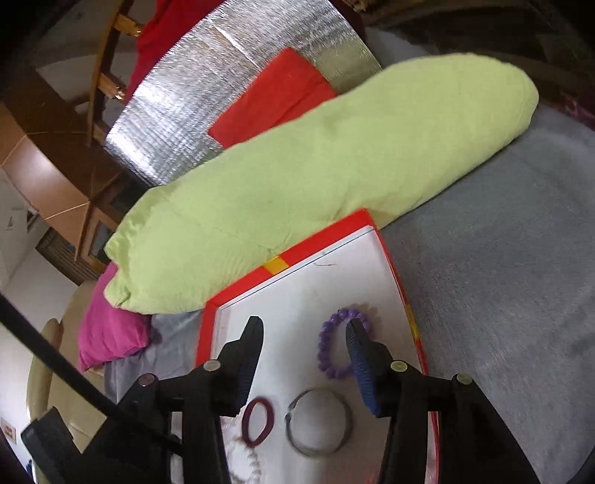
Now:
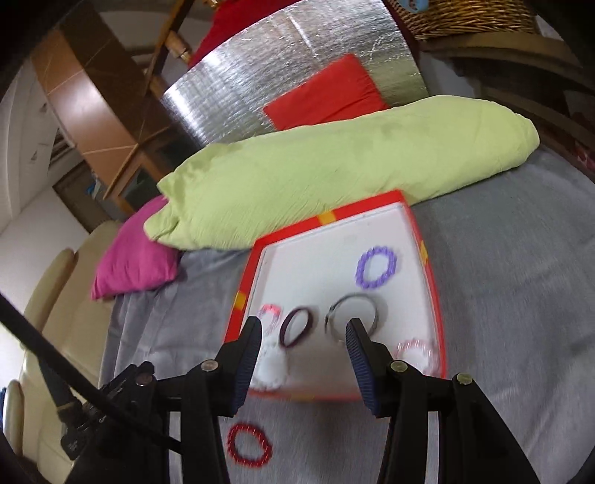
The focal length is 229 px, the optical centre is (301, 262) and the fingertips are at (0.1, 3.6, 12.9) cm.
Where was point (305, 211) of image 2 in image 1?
[248, 261]
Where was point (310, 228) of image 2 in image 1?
[259, 281]
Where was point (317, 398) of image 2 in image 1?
out of view
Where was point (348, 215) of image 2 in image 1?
[301, 258]
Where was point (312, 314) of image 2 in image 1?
[272, 407]
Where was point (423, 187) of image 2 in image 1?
[399, 197]
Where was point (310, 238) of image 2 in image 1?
[262, 292]
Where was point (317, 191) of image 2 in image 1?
[259, 229]
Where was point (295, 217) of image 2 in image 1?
[239, 269]
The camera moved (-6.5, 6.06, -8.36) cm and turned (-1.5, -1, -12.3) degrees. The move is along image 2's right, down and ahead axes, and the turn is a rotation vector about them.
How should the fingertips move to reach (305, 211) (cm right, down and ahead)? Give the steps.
Match in image 1: (248, 261)
Lens distortion: small
Corrected for the turn = (248, 261) rotated by (1.5, 1, 12.3) degrees = (254, 244)
Parallax in x = 254 - 305 = -51 px
Pixels from centre = 254 - 301 = -47 px
Depth = (focal length * move right - pixels from centre * move ahead) / parallax = (229 * (-6.5) - (-47) * (-8.36)) / (-51) = (-1488.5 - 392.92) / (-51) = -1881.42 / (-51) = 36.9 cm
Right of the camera = (x - centre x) * depth / focal length = (305 - 301) * 36.9 / 229 = 0.6 cm
Down from the camera = (y - centre y) * depth / focal length = (211 - 262) * 36.9 / 229 = -8.2 cm
Offset = (right, down, depth) - fingertips = (0.6, -8.2, 36.9) - (0.1, 3.6, 12.9) = (0.5, -11.8, 24.0) cm
Between the fingers? no
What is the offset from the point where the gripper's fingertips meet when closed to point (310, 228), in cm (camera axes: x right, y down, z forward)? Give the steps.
Match in image 1: (259, 281)
Lens distortion: small
Corrected for the turn = (259, 281) rotated by (1.5, 1, 12.3) degrees = (261, 266)
Parallax in x = 261 - 310 = -49 px
Pixels from centre = 261 - 301 = -40 px
Depth = (focal length * move right - pixels from centre * move ahead) / parallax = (229 * (-6.5) - (-40) * (-8.36)) / (-49) = (-1488.5 - 334.4) / (-49) = -1822.9 / (-49) = 37.2 cm
Right of the camera = (x - centre x) * depth / focal length = (310 - 301) * 37.2 / 229 = 1.5 cm
Down from the camera = (y - centre y) * depth / focal length = (228 - 262) * 37.2 / 229 = -5.5 cm
Offset = (right, down, depth) - fingertips = (1.5, -5.5, 37.2) - (0.1, 3.6, 12.9) = (1.4, -9.1, 24.3) cm
Between the fingers? no
